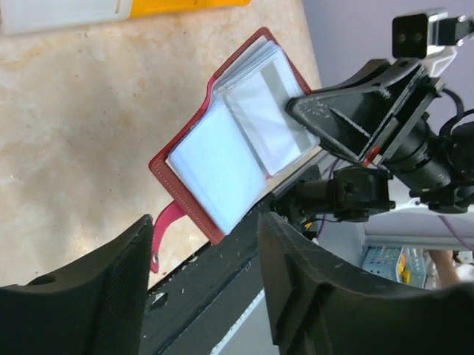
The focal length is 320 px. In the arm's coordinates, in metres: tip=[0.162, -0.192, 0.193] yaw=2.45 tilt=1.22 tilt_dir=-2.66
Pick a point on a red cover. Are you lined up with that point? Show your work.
Red cover: pixel (184, 203)
Going straight down, the gripper lands at: (51, 225)
Error right in the image ≈ 0.046 m
Error up in the image ≈ 0.016 m
Image right, in the arm's axes = (cos(yaw), sin(yaw)) = (cos(2.45), sin(2.45)) = (-0.770, 0.638)
Image up, in the arm's axes = (-sin(yaw), cos(yaw)) = (-0.638, -0.770)
Move = error right · image right + error up · image up = 0.046 · (-0.770, 0.638) + 0.016 · (-0.638, -0.770) = (-0.046, 0.017) m
Goal = tip + move = (0.162, -0.192) + (-0.046, 0.017) = (0.116, -0.175) m
Distance to move = √((-0.046)² + 0.017²) = 0.049 m
Lined up (within 0.02 m)? 0.049 ≥ 0.02, so no
